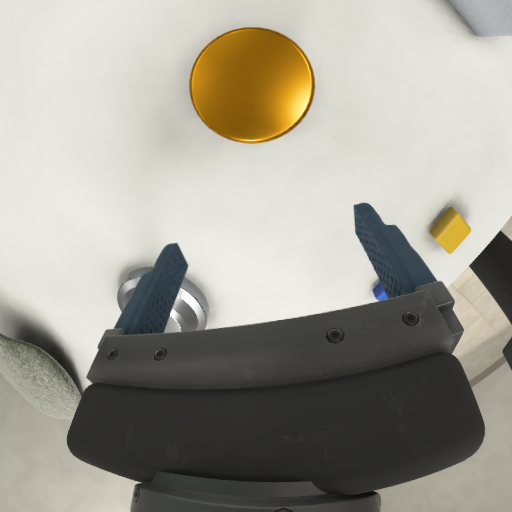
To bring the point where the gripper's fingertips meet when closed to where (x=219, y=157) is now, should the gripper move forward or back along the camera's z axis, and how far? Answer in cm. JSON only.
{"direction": "forward", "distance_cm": 9.8}

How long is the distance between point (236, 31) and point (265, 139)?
78 millimetres

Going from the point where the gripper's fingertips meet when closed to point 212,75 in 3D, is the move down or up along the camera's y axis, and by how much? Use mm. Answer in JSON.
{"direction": "up", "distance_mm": 104}

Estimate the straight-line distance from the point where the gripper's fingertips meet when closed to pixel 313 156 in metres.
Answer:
0.142

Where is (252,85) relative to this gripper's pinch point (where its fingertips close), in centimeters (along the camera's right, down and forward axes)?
(-0.8, -9.7, -1.6)

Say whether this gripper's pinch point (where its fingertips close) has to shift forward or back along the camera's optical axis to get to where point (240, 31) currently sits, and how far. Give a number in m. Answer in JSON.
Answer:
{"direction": "back", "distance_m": 0.038}

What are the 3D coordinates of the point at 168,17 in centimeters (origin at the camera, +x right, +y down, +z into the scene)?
(-8.6, -23.4, 16.0)

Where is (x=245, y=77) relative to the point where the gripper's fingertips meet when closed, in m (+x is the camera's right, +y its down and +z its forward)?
(-0.012, -0.102, -0.019)

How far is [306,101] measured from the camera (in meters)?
0.142

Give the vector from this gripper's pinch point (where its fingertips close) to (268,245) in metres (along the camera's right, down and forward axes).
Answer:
(0.010, -0.001, 0.160)

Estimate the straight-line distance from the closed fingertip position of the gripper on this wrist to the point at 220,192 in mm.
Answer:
142

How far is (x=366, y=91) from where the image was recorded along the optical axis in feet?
0.660

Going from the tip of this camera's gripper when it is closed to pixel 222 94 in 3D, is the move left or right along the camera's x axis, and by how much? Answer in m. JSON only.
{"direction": "left", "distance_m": 0.027}

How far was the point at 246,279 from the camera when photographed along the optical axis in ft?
1.142

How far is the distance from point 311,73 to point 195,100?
3.06 inches

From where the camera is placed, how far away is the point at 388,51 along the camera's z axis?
0.172 meters

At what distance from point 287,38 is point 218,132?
0.262 ft

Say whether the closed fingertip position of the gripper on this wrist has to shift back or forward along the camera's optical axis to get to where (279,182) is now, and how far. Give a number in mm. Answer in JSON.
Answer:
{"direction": "forward", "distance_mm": 112}

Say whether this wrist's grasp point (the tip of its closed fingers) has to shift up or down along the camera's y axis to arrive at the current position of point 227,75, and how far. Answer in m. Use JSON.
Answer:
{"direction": "up", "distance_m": 0.104}

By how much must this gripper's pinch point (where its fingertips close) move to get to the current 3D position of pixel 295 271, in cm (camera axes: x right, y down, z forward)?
(4.7, 3.2, 18.3)
